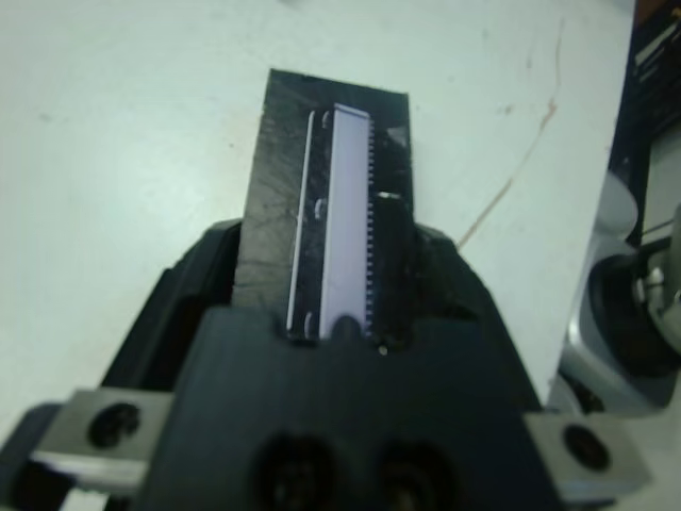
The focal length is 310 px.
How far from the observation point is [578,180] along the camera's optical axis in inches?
6.25

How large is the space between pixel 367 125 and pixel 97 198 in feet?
0.32

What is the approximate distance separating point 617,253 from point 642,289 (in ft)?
0.17

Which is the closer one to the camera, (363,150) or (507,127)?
(363,150)

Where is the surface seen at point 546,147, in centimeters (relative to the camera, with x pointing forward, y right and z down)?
(16.2, 11.7, -5.7)

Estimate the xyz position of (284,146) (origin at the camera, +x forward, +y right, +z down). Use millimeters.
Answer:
(102, -12, -36)

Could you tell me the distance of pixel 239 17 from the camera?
150 mm

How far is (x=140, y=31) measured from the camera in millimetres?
136

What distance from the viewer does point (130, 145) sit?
11.7cm

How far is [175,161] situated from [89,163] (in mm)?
29

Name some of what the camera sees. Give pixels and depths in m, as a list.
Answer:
- glossy reflective strip [347,212]: 0.095 m

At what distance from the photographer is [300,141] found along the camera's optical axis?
10.3 centimetres

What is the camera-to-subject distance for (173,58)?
0.14 meters

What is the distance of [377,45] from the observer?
16.3 cm

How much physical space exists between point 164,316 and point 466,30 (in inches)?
8.68

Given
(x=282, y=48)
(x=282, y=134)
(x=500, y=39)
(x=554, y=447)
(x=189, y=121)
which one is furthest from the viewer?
(x=500, y=39)

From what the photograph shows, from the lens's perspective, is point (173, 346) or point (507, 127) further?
point (507, 127)

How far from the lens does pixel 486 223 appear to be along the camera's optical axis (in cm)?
13.8
